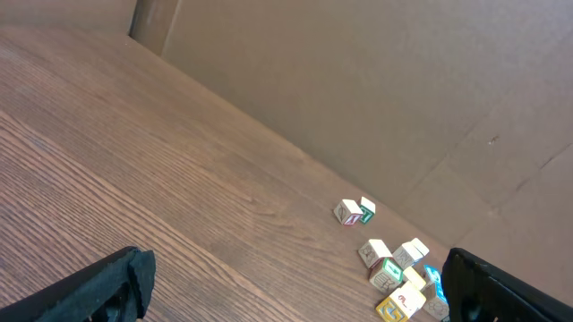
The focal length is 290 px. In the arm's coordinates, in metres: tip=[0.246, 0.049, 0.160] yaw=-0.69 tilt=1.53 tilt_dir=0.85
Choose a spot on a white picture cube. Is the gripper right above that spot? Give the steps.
White picture cube: at (374, 250)
Spot straight below the gripper: below the image
Offset right in the image ~ 0.226 m
Offset up in the image ~ 0.232 m
Image right, in the arm's axes = (cos(yaw), sin(yaw)) = (cos(-0.69), sin(-0.69)) = (0.771, -0.637)
Image up, in the arm's axes = (-sin(yaw), cos(yaw)) = (0.637, 0.771)
Move = offset right * image right + offset up * image up = 0.226 * (0.771, -0.637) + 0.232 * (0.637, 0.771) = (0.322, 0.035) m
Goal = tip + move = (0.246, 0.049) + (0.322, 0.035) = (0.568, 0.084) m
Distance to move = sqrt(0.322**2 + 0.035**2) = 0.324 m
Lined up (within 0.02 m)? 0.324 >= 0.02, so no
